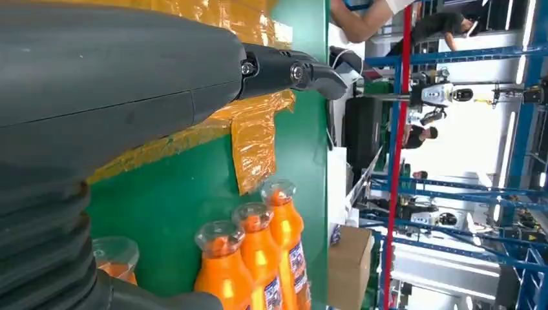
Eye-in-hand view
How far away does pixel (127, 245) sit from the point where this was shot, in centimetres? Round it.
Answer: 23 centimetres
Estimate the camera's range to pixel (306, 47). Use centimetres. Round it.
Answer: 64 centimetres
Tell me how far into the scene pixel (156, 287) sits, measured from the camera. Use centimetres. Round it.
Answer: 31 centimetres
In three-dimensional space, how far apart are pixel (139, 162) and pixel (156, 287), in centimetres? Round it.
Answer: 15 centimetres
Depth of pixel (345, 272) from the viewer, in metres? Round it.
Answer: 0.89 metres
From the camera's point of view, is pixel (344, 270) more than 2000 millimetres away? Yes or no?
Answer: No
